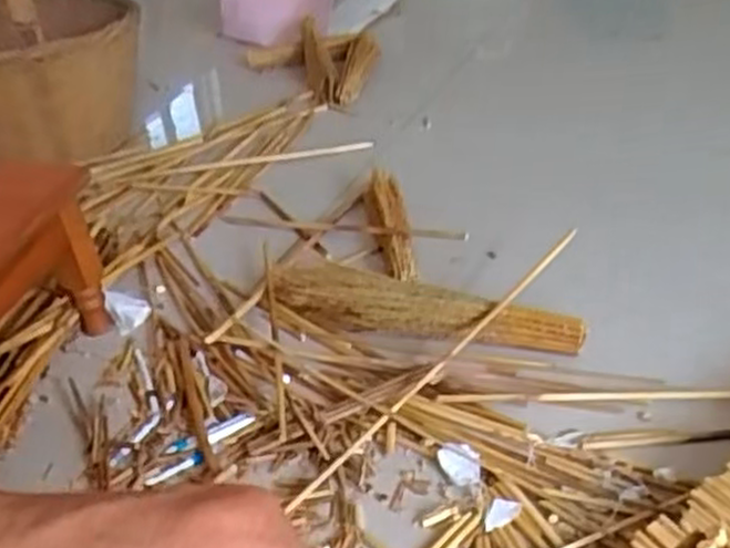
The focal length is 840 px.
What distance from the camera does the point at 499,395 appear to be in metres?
0.979

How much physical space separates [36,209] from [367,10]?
4.037ft

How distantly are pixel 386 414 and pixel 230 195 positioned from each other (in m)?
0.560

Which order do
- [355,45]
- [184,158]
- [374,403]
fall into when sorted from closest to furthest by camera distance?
[374,403]
[184,158]
[355,45]

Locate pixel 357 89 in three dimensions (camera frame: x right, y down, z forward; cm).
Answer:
(-0.9, -36.2, 167.2)

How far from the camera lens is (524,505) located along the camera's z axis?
841 millimetres

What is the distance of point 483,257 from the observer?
122.9 cm

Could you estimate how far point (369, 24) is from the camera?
2.006 m

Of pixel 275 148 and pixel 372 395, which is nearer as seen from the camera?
pixel 372 395

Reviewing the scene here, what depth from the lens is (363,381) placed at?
102.9 cm

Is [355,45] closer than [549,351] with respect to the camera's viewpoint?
No

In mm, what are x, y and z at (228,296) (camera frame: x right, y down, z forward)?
(-187, 32, 1199)

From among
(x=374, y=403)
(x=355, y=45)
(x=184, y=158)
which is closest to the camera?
(x=374, y=403)

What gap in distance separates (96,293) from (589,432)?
0.652m

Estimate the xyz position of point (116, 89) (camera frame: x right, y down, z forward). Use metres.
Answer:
(-0.409, -0.308, 1.465)

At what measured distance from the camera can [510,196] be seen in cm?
156.9

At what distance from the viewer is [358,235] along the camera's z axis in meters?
1.246

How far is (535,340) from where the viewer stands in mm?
1031

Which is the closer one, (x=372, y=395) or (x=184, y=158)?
(x=372, y=395)

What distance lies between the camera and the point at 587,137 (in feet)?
4.851

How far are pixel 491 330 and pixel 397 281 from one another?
145 millimetres

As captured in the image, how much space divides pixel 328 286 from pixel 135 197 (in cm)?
46.8

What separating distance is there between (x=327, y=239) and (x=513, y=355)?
0.363 m
